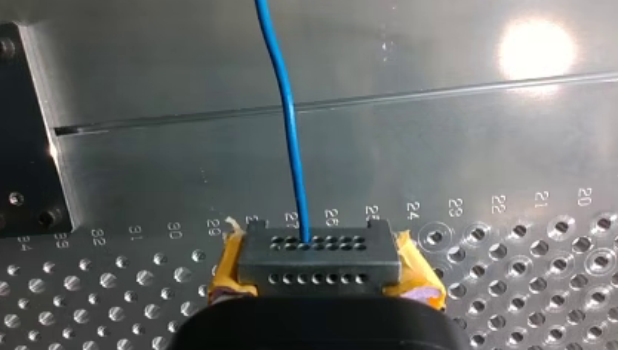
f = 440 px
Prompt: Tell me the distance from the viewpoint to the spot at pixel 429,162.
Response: 8.3 inches

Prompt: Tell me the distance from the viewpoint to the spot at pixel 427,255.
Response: 8.8 inches

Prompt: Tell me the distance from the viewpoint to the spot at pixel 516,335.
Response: 9.2 inches

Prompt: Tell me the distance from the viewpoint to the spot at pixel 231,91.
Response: 8.2 inches

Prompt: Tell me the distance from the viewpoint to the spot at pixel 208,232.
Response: 8.9 inches

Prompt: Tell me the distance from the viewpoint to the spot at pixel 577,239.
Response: 8.6 inches

